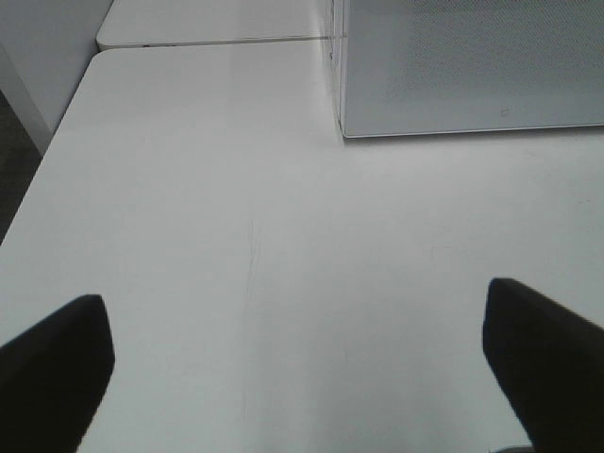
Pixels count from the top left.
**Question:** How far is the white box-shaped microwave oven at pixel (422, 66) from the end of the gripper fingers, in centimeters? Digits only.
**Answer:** 40.2

